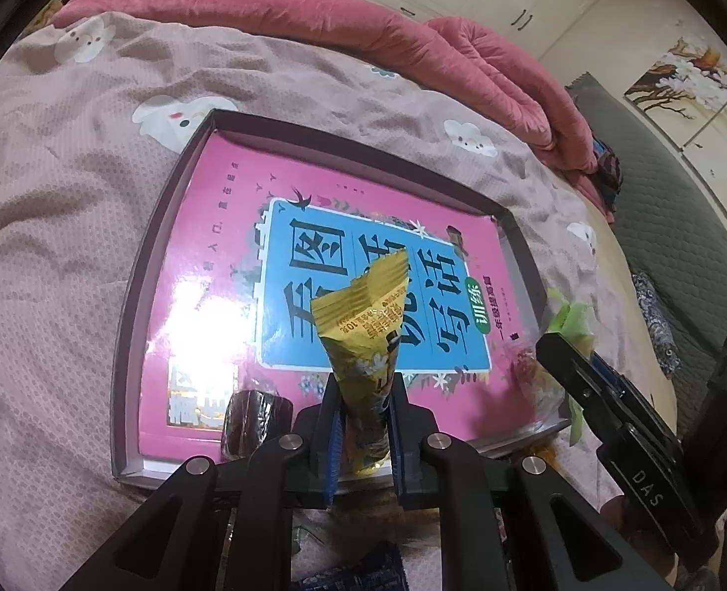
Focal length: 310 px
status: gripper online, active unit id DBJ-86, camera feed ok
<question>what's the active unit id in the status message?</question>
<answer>the active unit id is DBJ-86.</answer>
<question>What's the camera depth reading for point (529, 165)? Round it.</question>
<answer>49 cm.</answer>
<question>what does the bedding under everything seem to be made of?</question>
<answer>it looks like soft fabric.</answer>
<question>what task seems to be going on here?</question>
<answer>picking up and moving small wrapped packets</answer>
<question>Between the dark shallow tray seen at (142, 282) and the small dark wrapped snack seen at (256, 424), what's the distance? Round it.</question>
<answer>8 cm.</answer>
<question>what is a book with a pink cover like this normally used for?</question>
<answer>it's normally used for reading and studying.</answer>
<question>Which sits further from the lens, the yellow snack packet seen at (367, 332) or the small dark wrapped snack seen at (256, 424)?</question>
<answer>The small dark wrapped snack.</answer>
